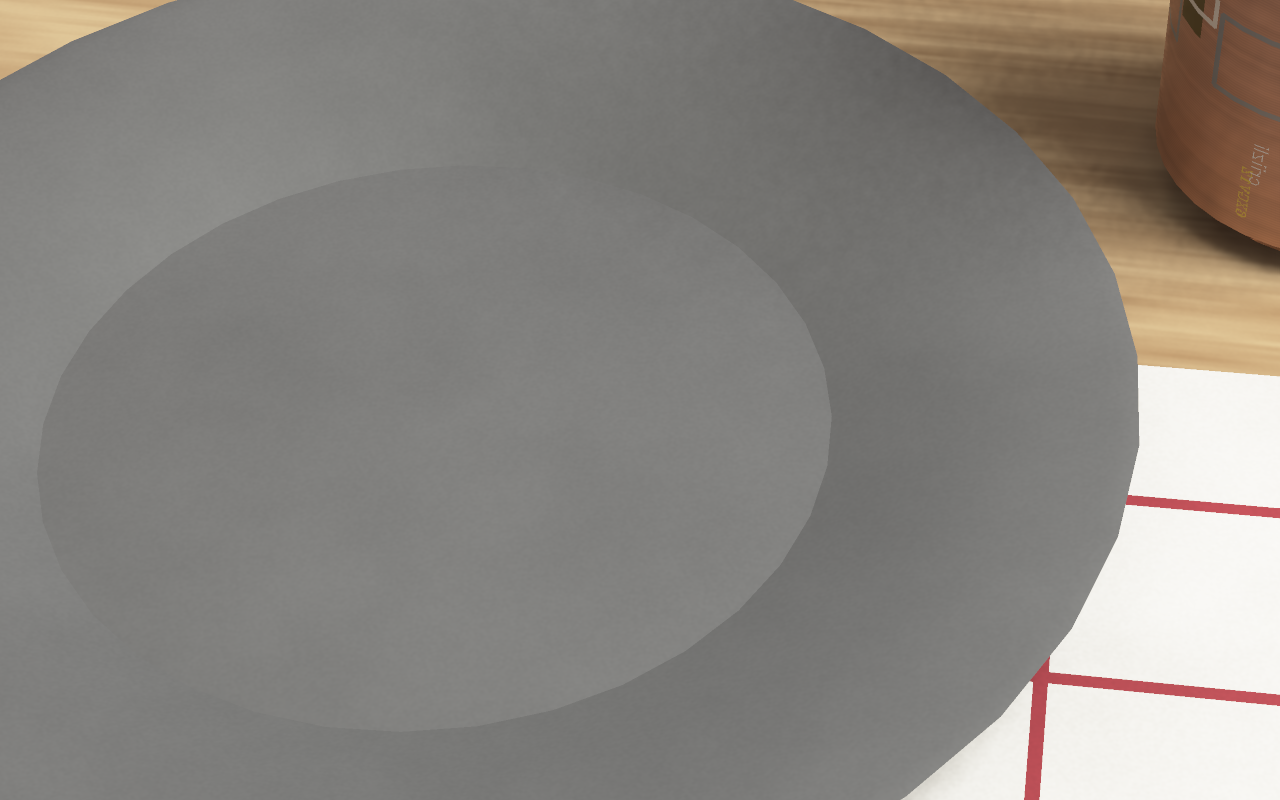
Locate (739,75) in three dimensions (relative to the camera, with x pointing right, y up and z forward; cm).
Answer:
(1.8, 5.8, 49.3)

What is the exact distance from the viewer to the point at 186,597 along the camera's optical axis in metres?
0.422

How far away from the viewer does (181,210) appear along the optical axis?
483 millimetres

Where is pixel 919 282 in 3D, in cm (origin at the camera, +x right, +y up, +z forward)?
(4.6, 1.9, 45.6)

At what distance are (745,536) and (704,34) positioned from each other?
0.374ft

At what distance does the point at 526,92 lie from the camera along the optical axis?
1.632ft

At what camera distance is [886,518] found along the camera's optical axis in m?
0.421

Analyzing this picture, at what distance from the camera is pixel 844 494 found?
16.90 inches

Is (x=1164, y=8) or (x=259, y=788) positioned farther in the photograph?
(x=1164, y=8)

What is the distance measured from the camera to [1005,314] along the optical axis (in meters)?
0.446

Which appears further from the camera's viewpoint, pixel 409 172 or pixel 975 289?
pixel 409 172

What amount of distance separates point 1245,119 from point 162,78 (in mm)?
190

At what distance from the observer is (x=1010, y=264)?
45.3cm

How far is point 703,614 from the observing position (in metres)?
0.415

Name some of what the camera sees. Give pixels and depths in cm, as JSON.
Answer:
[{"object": "plate", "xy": [533, 406], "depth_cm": 44.8}]

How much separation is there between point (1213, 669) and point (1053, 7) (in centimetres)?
16.3

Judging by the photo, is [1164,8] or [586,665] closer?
[586,665]

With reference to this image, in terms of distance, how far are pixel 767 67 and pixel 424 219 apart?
67 mm
